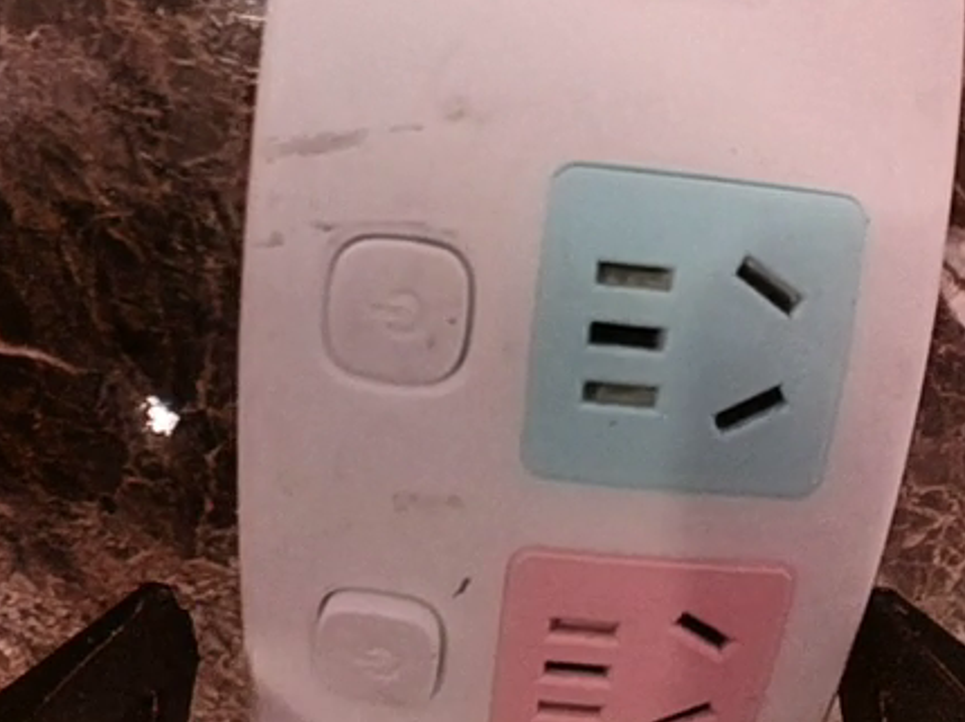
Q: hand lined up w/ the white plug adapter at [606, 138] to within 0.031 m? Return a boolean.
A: False
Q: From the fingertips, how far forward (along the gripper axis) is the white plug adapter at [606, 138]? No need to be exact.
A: 0.01 m.
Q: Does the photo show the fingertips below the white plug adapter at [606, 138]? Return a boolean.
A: True.
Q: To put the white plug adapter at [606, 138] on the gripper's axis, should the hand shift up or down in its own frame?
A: Up.
